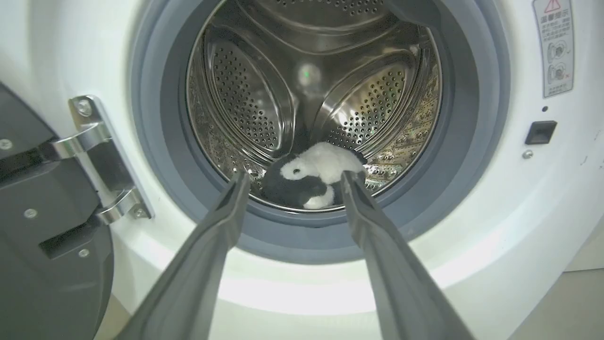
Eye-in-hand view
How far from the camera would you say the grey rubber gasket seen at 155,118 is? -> 8.3 inches
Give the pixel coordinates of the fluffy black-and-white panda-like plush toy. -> 321,162
